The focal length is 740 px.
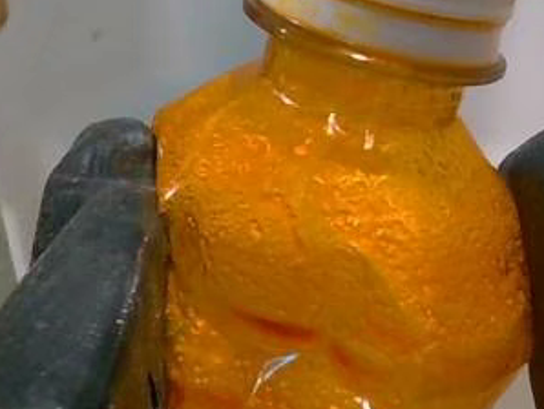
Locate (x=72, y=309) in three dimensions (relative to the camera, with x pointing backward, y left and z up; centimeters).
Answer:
(-6.5, 1.7, -0.9)

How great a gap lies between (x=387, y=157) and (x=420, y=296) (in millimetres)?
15

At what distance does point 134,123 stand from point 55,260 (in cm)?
2.7

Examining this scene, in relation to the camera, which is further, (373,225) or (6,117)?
(6,117)

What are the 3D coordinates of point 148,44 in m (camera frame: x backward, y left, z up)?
(-0.256, 0.043, 0.056)

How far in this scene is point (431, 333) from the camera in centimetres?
7.7

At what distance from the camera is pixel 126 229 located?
0.245 ft

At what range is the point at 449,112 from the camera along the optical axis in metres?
0.082

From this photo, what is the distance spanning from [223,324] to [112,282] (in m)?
0.017

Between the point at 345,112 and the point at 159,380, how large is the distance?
0.034 meters

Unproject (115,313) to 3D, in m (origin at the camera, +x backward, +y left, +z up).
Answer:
(-0.065, 0.013, -0.009)

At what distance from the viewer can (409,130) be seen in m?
0.080

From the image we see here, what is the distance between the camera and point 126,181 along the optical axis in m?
0.083

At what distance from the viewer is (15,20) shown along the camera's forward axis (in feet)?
0.740

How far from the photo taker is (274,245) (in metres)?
0.077

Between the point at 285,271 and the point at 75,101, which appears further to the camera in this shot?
the point at 75,101

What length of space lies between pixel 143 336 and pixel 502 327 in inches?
1.55

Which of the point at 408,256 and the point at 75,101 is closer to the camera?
the point at 408,256

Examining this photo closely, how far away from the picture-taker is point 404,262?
0.076m

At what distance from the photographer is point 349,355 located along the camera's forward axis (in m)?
0.078
